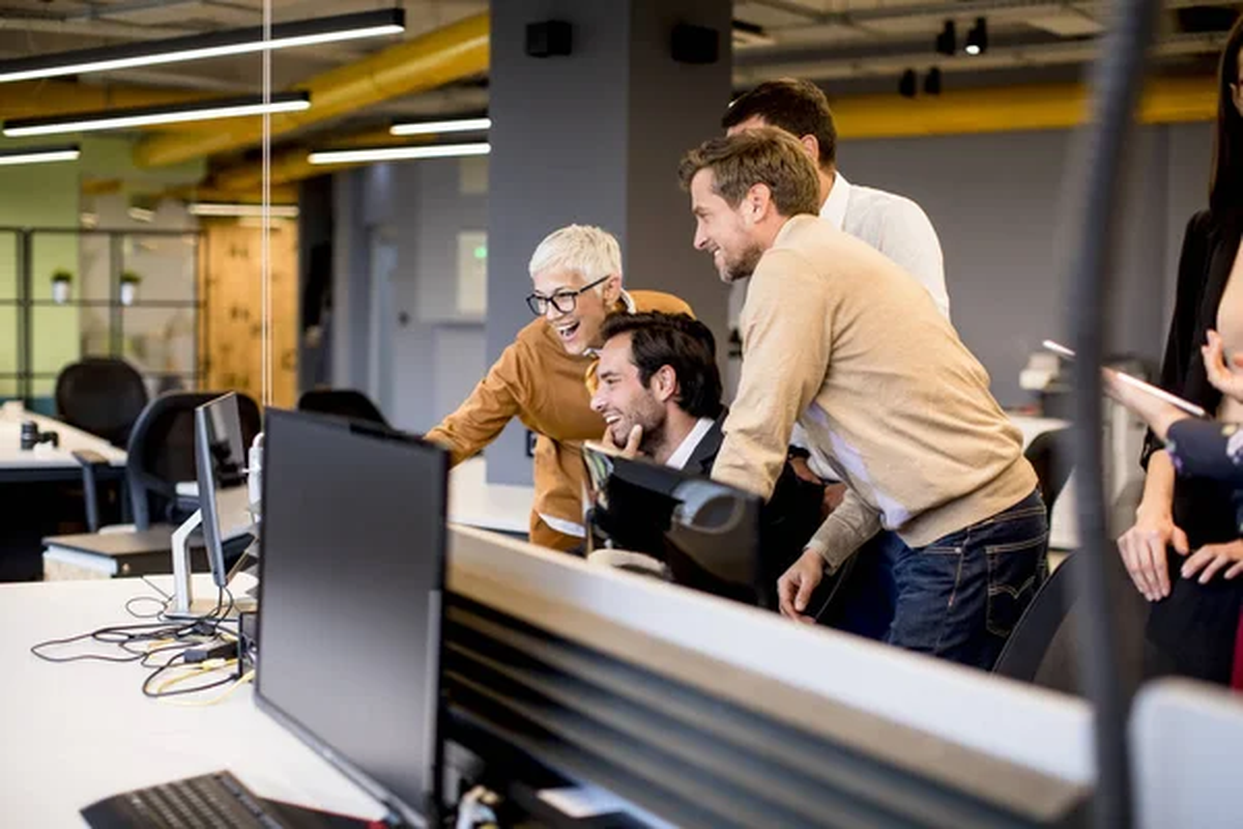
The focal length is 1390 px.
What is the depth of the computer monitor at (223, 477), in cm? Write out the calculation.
Edges: (213, 398), (226, 585)
Physical span ≈ 32.7 cm
Apparent span = √((226 − 213)² + (585 − 398)²) = 187 px
Depth = focal length × physical span ÷ apparent span = 1390 × 32.7 ÷ 187 = 243.1 cm
